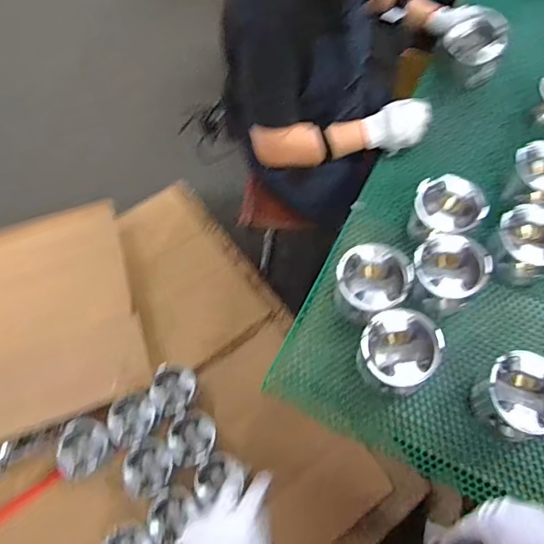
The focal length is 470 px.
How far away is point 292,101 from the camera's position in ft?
3.02

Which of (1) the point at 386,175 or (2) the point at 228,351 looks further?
(2) the point at 228,351

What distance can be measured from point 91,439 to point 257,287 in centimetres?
59.9

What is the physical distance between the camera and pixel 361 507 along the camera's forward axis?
1.20m

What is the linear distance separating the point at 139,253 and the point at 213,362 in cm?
40.0

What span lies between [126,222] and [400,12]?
3.241ft

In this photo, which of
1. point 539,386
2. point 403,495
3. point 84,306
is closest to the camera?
point 539,386

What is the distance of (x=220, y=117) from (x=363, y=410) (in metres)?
0.87

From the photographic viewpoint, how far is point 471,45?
0.97 metres

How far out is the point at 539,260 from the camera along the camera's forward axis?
28.93 inches

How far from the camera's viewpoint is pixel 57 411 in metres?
1.28

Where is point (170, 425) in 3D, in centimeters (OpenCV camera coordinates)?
(-24.7, 37.8, 123.5)

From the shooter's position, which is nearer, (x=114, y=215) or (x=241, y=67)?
(x=241, y=67)

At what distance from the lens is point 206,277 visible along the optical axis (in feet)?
4.89

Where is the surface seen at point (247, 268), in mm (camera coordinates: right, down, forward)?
(-74, -15, 1504)

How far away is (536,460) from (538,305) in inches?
10.25

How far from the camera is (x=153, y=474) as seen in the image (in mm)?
1202

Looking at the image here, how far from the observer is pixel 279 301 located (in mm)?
1484

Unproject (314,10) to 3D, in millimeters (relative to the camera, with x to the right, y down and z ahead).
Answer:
(80, -489, 848)

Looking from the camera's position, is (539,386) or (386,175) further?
(386,175)

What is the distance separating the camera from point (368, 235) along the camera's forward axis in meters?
0.87

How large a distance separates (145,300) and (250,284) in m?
0.31

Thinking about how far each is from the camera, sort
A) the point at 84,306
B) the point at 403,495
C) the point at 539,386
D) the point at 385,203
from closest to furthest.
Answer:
the point at 539,386
the point at 385,203
the point at 403,495
the point at 84,306
